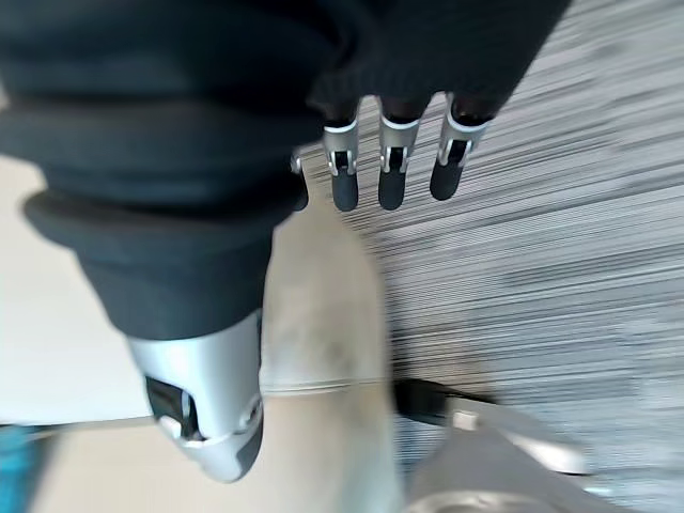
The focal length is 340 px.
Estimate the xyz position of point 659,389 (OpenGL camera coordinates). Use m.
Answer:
(0.486, -0.170, -0.490)

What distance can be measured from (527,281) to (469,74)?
605 millimetres

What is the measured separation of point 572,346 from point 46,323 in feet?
2.157

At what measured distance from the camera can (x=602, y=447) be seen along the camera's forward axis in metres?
0.496

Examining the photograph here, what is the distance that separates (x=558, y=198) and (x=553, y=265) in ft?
0.403

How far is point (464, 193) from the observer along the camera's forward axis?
0.648m

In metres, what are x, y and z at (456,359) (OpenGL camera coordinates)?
(0.224, -0.149, -0.584)

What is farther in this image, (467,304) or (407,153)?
(467,304)

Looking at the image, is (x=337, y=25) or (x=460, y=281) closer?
(x=337, y=25)

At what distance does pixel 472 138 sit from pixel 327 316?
0.229 m

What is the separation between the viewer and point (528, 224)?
0.600 meters

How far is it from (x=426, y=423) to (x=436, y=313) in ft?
0.615

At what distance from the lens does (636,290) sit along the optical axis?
1.732 ft

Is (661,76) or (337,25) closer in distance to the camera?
(337,25)

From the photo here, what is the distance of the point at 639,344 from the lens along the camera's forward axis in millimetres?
510

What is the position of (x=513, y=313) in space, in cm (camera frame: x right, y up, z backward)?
(31.5, -6.8, -57.4)

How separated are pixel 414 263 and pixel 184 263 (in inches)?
24.70

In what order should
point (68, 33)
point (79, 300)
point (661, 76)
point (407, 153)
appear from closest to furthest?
point (68, 33) → point (407, 153) → point (79, 300) → point (661, 76)

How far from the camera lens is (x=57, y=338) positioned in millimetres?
224

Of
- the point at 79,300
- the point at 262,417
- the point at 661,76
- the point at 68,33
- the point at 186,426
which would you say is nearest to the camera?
the point at 68,33

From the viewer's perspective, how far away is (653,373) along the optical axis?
1.631 ft

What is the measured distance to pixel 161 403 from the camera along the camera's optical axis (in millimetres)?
63

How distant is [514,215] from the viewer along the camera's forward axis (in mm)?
610
